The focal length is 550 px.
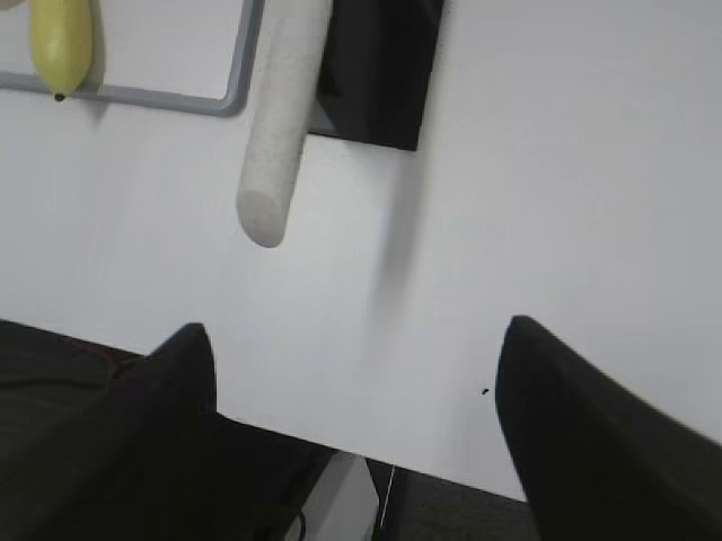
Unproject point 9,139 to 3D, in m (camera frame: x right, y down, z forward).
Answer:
(-0.239, -0.075, 0.377)

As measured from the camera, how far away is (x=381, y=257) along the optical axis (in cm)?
33.5

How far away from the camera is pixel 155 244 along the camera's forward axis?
1.169 feet

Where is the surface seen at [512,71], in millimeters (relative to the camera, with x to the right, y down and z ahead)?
(90, -108, 335)

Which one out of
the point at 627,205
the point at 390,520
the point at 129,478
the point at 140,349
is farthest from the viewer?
the point at 390,520

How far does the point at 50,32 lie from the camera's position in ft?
1.106

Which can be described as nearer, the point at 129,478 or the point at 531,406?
the point at 129,478

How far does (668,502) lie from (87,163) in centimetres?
38.3

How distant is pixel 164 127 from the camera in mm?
363

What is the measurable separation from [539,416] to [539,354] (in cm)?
1.1

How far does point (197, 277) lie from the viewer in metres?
0.350

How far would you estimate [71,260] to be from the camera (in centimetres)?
36.3

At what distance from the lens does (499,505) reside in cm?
96.0

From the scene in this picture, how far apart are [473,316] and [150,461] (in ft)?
0.850

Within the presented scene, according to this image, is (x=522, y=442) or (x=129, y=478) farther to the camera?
(x=522, y=442)

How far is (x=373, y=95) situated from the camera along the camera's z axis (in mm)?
329

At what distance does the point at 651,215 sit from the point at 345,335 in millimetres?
189

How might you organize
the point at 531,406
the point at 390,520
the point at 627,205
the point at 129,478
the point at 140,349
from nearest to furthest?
1. the point at 129,478
2. the point at 531,406
3. the point at 627,205
4. the point at 140,349
5. the point at 390,520

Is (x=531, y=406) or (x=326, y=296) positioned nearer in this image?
(x=531, y=406)

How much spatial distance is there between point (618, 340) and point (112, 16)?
375 mm

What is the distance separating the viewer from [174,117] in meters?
0.362

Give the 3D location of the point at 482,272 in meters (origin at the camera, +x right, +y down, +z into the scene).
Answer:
(0.070, 0.013, 0.326)

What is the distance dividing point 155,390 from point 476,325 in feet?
0.841
